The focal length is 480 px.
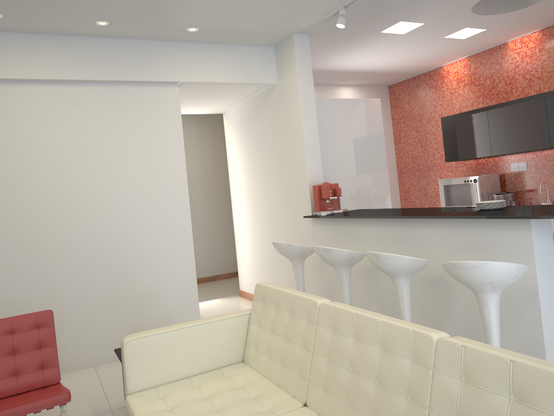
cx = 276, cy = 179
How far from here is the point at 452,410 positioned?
1579 mm

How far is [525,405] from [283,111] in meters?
4.46

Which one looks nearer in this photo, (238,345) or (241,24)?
(238,345)

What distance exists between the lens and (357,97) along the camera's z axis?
8.21 m

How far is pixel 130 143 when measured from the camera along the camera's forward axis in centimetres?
489

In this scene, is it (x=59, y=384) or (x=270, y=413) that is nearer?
(x=270, y=413)

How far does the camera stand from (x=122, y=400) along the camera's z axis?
12.2ft

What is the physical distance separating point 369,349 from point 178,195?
3.44m

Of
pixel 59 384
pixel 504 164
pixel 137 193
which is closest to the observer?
pixel 59 384

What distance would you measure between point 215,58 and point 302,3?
1.29 metres

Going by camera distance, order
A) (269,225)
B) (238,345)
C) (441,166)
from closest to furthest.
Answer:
(238,345), (269,225), (441,166)

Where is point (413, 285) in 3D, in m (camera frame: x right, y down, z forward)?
(1.09, 0.84, 3.83)

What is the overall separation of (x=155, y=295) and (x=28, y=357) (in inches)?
66.9

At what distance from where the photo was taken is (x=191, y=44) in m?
5.17

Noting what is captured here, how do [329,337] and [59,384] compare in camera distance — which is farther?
[59,384]

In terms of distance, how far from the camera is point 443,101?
7.42m

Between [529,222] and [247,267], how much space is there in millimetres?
4537

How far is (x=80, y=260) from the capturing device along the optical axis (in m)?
4.61

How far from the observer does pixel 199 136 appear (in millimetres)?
8828

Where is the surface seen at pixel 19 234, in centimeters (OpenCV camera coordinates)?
(-236, 50, 439)

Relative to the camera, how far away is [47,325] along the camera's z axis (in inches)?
134

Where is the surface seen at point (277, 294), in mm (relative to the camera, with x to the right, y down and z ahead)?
(2, 671, 2804)

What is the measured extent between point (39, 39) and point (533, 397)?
4729mm
